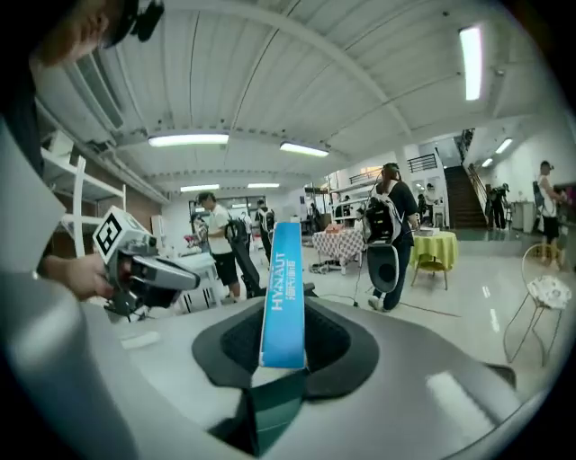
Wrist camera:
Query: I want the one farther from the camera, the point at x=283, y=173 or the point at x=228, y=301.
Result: Ranking the point at x=283, y=173 and the point at x=228, y=301 by depth, the farther comes out as the point at x=283, y=173.
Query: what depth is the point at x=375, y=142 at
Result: The z-distance from the camera to the point at x=375, y=142 is 2.75 meters.
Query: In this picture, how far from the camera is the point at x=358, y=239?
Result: The point at x=358, y=239 sits 2.40 meters from the camera.
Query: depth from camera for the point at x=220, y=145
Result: The depth of the point at x=220, y=145 is 2.38 meters.
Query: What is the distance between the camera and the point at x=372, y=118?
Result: Along the camera's viewing axis, the point at x=372, y=118 is 1.88 meters out.
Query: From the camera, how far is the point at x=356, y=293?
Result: From where the picture was taken, the point at x=356, y=293 is about 1.64 meters away.
